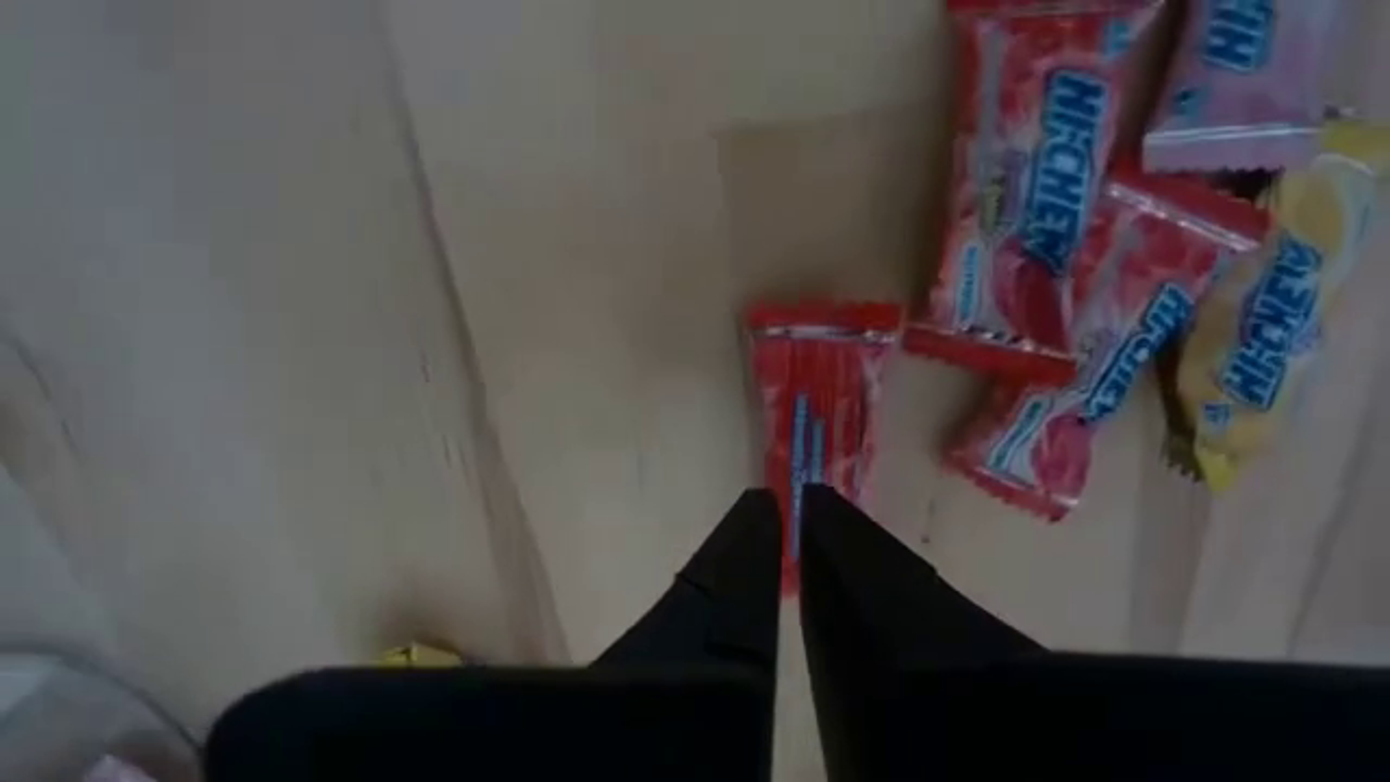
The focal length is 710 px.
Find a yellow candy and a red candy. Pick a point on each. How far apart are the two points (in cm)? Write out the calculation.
Yellow candy: at (1252, 344), depth ≈ 11.0 cm
Red candy: at (1165, 235), depth ≈ 10.9 cm
Offset in the image plane ≈ 2.2 cm
Depth offset = 11.0 − 10.9 = 0.1 cm
Straight-line distance = √(offset in the image plane² + depth offset²) = √(2.2² + 0.1²) = 2.2 cm
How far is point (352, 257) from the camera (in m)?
0.12
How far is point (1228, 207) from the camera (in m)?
0.11
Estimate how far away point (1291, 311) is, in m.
0.11
